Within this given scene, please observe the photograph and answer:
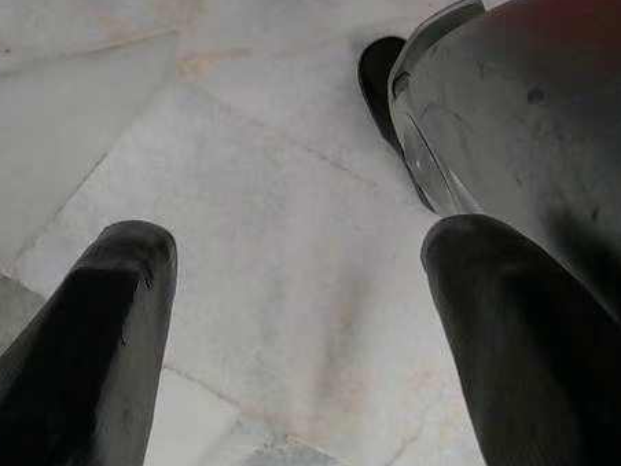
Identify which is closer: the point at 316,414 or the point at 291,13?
the point at 291,13

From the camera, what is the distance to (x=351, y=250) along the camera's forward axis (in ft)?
2.051

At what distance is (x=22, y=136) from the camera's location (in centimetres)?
61.7

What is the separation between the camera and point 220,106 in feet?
1.966

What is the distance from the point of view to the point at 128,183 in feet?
2.045

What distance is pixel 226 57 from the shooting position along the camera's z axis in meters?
0.587

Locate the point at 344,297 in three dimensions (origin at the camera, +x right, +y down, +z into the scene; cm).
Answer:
(3.7, 7.3, 63.6)

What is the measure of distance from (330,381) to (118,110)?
1.281 feet

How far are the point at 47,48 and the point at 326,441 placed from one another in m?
0.555

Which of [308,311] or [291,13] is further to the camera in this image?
[308,311]

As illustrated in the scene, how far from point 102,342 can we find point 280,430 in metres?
0.659

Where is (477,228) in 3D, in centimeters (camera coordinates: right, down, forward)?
(2.7, -0.1, 9.2)

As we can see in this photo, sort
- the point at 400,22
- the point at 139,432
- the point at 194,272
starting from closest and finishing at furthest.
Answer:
1. the point at 139,432
2. the point at 400,22
3. the point at 194,272

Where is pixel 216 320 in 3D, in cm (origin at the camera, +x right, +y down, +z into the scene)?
(-11.0, 10.3, 65.5)

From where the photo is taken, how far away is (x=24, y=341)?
6.3 cm

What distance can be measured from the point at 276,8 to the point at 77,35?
220 millimetres

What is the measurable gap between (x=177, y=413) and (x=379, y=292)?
29.1 centimetres

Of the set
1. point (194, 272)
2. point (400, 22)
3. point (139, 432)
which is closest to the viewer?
point (139, 432)

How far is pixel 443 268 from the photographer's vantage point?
96 mm

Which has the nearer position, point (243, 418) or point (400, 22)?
point (400, 22)

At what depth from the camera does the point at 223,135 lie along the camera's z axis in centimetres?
60.6

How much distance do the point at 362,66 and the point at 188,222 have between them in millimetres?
254

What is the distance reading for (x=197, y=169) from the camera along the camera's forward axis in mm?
617
